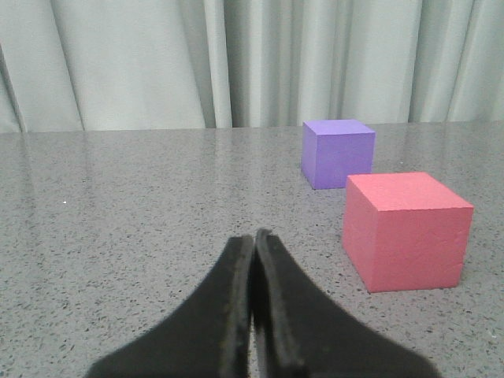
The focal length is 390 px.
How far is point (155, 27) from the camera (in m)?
0.593
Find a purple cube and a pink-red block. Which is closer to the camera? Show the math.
Purple cube: at (339, 146), depth: about 39.1 cm
Pink-red block: at (406, 224), depth: about 23.5 cm
Depths: 23.5 < 39.1
Closer: pink-red block
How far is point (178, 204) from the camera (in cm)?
37.6
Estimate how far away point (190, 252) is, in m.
0.296
